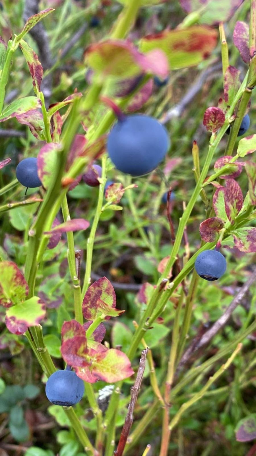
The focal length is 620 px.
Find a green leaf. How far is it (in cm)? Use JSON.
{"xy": [182, 44], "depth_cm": 7.5}
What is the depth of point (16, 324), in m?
0.100
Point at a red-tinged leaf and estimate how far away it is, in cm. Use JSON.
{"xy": [125, 60], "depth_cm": 7.1}
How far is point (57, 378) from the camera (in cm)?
11.7
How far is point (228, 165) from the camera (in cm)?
12.1
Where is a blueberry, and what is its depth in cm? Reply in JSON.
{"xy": [137, 144], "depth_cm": 7.7}
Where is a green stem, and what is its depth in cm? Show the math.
Pixel: (94, 230)
Edge pixels: (83, 295), (105, 155)
Span in the image = √((105 - 83)² + (295 - 155)²) = 142 px
True span ≈ 3.2 cm
Distance from the camera = focal length · true span / span in the image = 620 · 3.2 / 142 = 14.0 cm
